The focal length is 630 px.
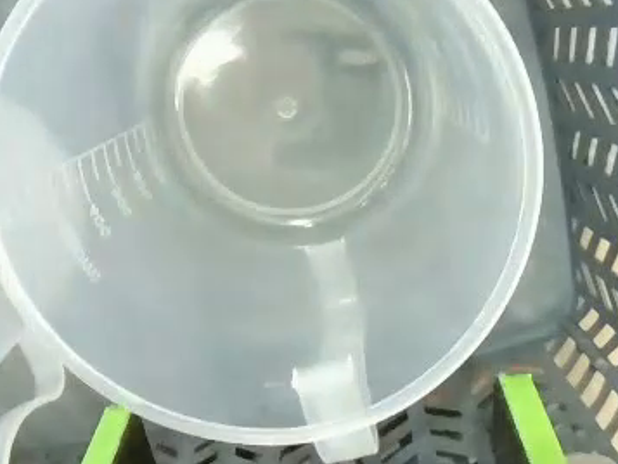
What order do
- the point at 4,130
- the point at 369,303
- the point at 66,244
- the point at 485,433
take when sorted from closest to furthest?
1. the point at 4,130
2. the point at 66,244
3. the point at 369,303
4. the point at 485,433

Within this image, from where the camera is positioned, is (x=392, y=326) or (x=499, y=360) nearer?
(x=392, y=326)

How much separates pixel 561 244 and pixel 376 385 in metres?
0.131

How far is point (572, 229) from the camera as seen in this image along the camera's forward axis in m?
0.214

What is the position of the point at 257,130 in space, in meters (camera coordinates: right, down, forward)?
(-0.017, -0.034, 0.209)

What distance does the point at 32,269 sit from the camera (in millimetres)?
108

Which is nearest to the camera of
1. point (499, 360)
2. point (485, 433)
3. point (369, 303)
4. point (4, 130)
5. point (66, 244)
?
point (4, 130)

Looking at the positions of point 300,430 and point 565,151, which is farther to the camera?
point 565,151

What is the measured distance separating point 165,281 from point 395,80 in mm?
102

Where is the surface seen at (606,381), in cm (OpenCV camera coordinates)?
(9.9, 4.9, 18.8)

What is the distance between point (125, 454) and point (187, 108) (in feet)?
0.399

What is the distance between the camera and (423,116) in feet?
0.650

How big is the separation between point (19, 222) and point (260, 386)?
0.194 feet

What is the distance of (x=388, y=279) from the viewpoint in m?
0.157

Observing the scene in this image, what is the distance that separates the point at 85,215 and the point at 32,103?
0.034 meters

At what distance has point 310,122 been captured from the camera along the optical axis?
0.680 ft

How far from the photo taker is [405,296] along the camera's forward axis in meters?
0.141

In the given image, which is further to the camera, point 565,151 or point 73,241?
point 565,151

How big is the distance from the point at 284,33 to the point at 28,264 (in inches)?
4.88

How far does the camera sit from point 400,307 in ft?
0.455

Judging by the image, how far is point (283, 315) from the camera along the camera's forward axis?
6.50 inches

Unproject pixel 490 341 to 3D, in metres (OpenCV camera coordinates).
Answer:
(0.069, 0.041, 0.230)

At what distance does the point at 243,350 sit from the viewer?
0.144 metres
